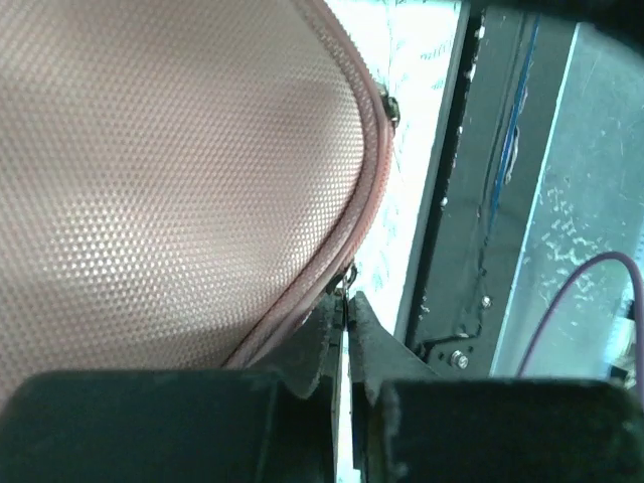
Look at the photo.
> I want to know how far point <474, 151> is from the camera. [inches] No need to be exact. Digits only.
12
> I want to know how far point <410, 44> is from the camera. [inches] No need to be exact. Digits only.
10
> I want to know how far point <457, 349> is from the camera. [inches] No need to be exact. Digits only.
13
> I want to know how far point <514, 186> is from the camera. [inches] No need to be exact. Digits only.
13
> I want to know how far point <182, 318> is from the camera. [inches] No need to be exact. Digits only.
4
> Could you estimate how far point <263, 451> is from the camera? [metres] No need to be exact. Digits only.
0.04
